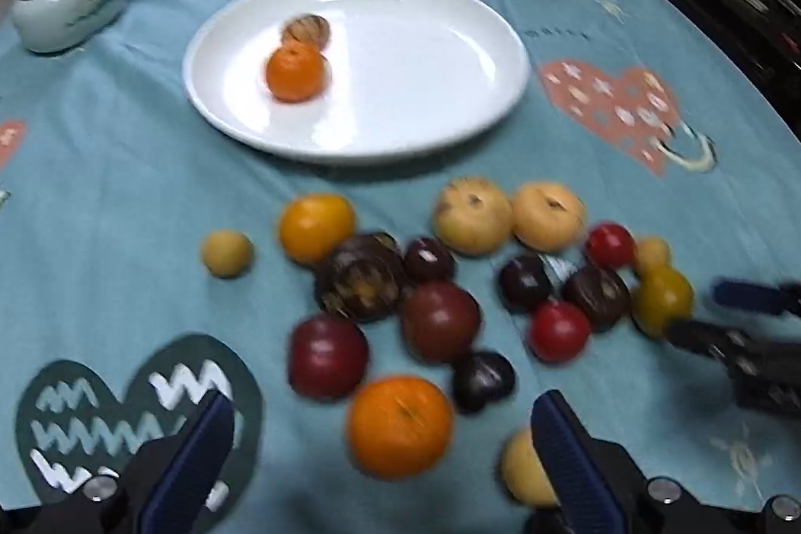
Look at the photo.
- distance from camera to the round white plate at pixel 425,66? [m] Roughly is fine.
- The depth is 0.35 meters.
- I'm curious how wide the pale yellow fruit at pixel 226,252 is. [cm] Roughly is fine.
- Just about 3 centimeters.
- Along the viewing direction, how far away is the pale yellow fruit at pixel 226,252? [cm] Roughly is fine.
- Its depth is about 24 centimeters.
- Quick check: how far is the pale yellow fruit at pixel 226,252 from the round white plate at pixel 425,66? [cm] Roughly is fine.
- approx 22 centimeters
